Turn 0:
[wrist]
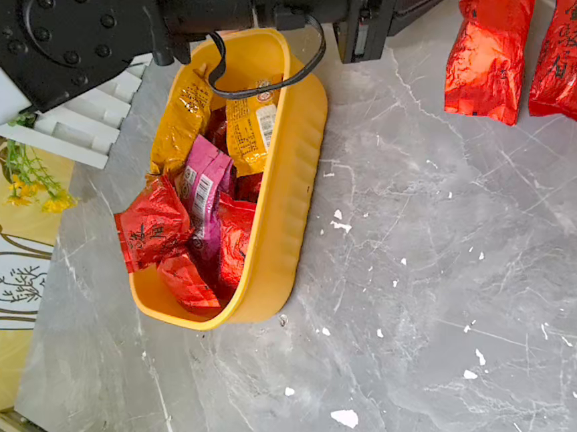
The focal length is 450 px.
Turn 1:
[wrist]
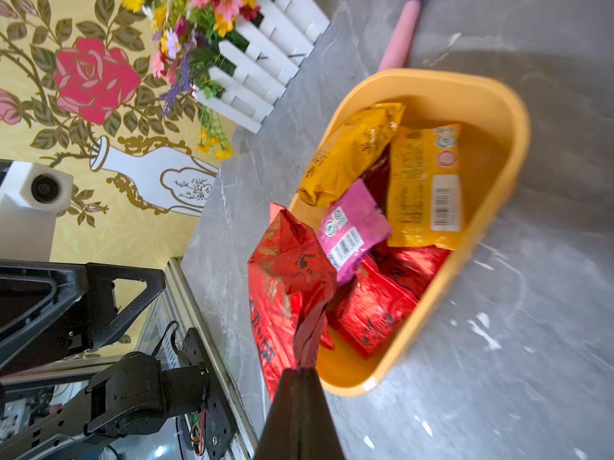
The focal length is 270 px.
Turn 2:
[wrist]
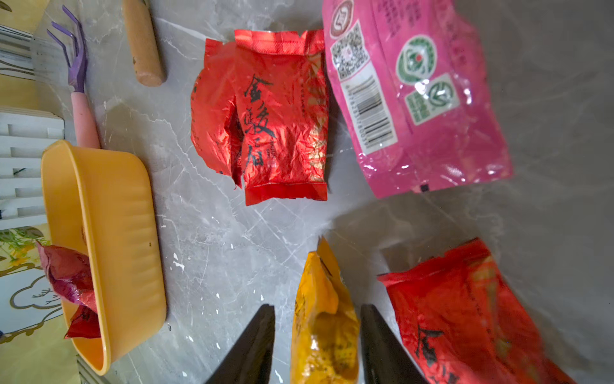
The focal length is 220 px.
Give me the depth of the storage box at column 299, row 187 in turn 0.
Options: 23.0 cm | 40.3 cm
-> 40.3 cm
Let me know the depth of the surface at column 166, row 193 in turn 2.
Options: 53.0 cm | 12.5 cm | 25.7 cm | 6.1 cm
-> 25.7 cm
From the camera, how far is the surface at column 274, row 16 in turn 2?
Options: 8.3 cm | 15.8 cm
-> 15.8 cm
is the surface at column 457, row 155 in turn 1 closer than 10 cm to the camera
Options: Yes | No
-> No
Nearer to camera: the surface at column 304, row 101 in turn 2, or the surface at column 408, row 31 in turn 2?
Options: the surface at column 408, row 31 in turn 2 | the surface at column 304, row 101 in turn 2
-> the surface at column 408, row 31 in turn 2
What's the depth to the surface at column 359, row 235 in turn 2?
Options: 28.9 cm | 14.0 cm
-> 14.0 cm
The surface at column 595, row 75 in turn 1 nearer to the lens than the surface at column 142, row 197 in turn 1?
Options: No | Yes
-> Yes
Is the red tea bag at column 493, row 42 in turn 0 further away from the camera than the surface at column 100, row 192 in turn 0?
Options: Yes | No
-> No
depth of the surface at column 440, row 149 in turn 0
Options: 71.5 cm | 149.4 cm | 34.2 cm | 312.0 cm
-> 34.2 cm
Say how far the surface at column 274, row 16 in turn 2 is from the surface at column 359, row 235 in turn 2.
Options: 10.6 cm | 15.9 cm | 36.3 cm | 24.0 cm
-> 15.9 cm
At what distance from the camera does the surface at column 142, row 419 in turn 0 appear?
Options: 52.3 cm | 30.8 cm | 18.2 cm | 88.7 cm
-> 52.3 cm
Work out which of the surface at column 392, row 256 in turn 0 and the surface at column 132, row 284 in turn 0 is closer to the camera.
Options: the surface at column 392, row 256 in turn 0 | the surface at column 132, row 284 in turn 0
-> the surface at column 392, row 256 in turn 0
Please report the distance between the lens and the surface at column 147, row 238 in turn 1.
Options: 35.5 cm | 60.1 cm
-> 60.1 cm
